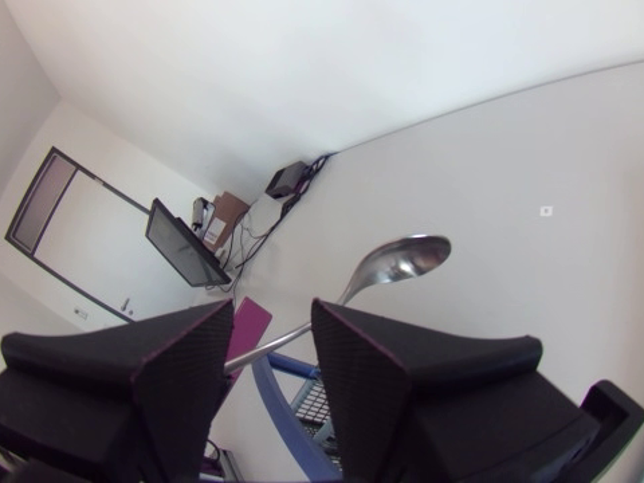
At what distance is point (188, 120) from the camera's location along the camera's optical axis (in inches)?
52.54

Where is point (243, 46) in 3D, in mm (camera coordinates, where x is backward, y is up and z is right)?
(-688, 532, -197)

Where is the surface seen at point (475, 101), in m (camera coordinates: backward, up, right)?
(-0.538, 0.285, 0.336)

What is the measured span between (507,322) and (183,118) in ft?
5.11

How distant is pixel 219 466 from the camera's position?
477 millimetres

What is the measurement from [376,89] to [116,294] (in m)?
2.78

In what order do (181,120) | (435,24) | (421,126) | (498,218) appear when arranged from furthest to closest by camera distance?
(181,120) → (421,126) → (435,24) → (498,218)

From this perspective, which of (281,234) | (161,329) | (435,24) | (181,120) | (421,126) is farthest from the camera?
(181,120)

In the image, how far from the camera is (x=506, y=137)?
43.0 centimetres

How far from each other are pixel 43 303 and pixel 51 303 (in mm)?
99

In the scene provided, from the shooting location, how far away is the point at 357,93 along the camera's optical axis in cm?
70.3

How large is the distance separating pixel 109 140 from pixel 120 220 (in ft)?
2.59

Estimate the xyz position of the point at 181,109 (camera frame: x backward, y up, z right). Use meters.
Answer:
(-1.237, 0.630, -0.650)

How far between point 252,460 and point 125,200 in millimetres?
2625

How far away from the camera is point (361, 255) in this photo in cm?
61.2

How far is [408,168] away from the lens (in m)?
0.63

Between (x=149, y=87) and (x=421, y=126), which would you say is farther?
(x=149, y=87)

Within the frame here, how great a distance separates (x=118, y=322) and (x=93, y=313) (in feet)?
0.90

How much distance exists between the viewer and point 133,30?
28.88 inches

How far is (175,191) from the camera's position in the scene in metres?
2.56

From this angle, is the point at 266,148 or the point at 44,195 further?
the point at 44,195

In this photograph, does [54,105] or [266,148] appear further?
[54,105]

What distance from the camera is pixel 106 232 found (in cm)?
228.1
